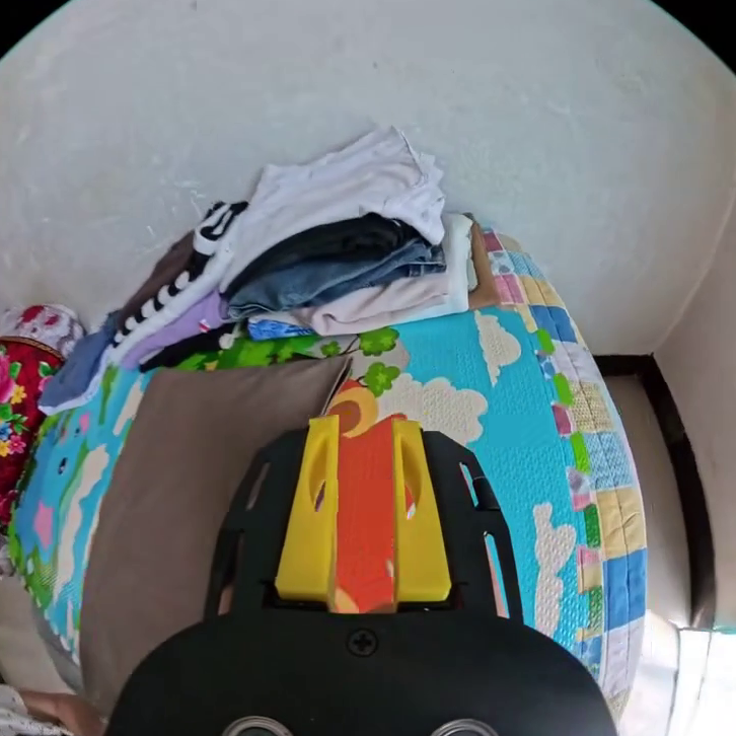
The estimated depth of the point at (486,334) from the camera is 20.9 in.
The range from the camera to the point at (228,483) is 17.1 in.
The point at (194,258) lies at roughly 23.5 in from the camera.
